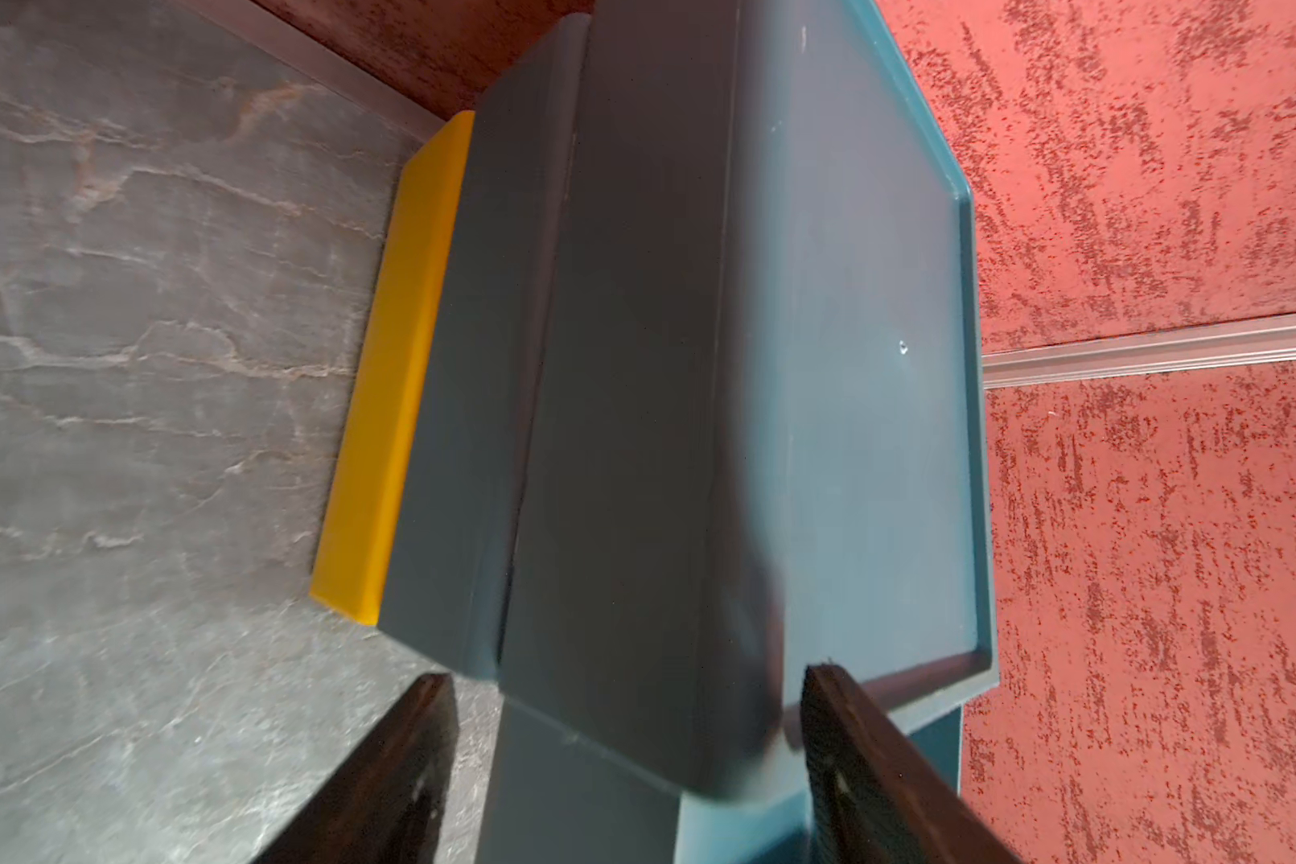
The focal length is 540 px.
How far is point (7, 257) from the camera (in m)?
0.187
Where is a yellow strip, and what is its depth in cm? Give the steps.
Pixel: (397, 343)
Edges: (342, 612), (438, 132)
Size in the image = sqrt((438 - 342)^2 + (612 - 132)^2) = 490 px
True size ≈ 19.6 cm
Depth = focal length * true size / size in the image = 540 * 19.6 / 490 = 21.6 cm
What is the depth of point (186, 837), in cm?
20.6
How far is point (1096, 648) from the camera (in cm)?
56.1
